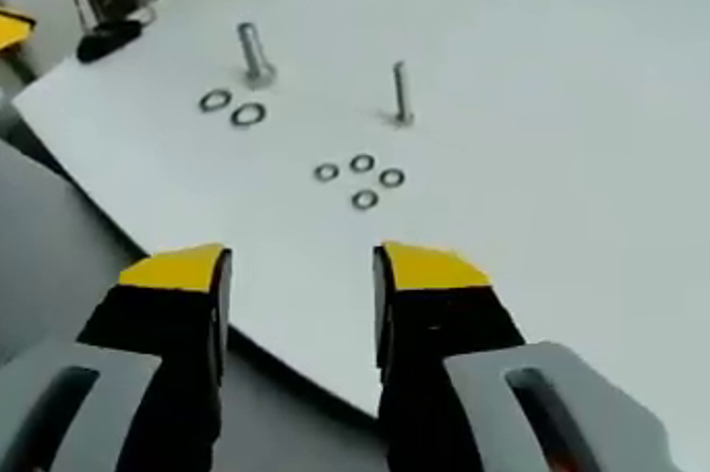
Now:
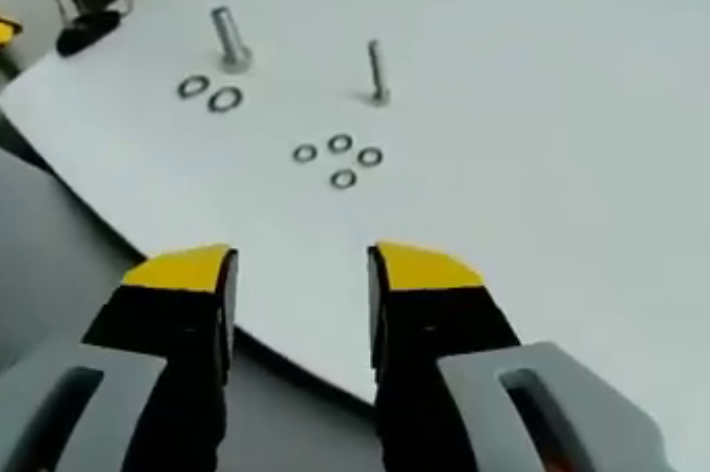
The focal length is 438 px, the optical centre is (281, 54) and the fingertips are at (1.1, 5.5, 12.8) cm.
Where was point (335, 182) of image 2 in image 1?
[356, 202]
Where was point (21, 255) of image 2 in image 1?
[34, 258]
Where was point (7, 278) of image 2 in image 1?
[19, 280]
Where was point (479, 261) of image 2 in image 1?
[486, 262]
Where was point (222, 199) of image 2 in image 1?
[240, 216]
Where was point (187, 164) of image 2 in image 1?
[207, 178]
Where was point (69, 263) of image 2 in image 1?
[81, 268]
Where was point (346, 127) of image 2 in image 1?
[368, 147]
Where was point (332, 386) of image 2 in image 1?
[337, 398]
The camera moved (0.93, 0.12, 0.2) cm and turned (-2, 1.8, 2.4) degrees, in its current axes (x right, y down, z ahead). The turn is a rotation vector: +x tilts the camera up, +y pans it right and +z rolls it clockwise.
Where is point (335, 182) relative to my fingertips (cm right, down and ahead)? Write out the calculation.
Match in image 1: (356, 202)
Lens distortion: too large to triangulate
Estimated depth ≈ 31.0 cm
Right of the camera ≈ 3.9 cm
Down from the camera ≈ 9.4 cm
From the fingertips = (right, down, depth) - fingertips = (3.9, 9.4, 31.0) - (1.1, 5.5, 12.8) = (2.8, 3.9, 18.2) cm
Between the fingers? no
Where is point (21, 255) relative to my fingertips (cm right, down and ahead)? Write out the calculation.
Match in image 1: (34, 258)
Lens distortion: too large to triangulate
Estimated depth ≈ 26.3 cm
Right of the camera ≈ -19.7 cm
Down from the camera ≈ 15.3 cm
From the fingertips = (right, down, depth) - fingertips = (-19.7, 15.3, 26.3) - (1.1, 5.5, 12.8) = (-20.8, 9.8, 13.5) cm
Between the fingers? no
